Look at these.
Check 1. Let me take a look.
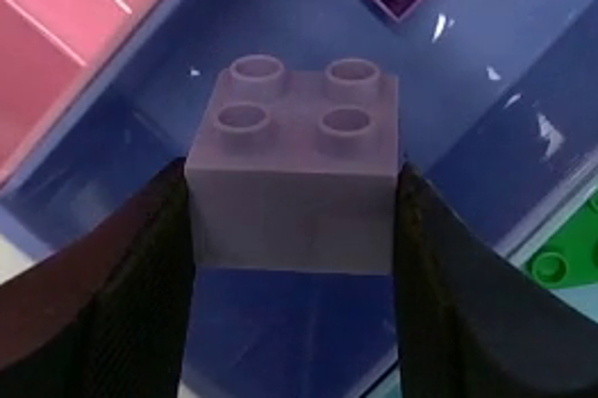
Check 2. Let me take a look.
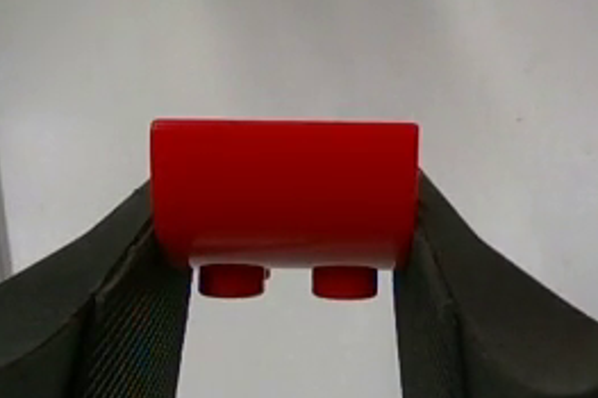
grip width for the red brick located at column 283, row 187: 18 millimeters
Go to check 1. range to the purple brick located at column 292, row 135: 137 millimeters
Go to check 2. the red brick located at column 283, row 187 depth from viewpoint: 104 millimeters
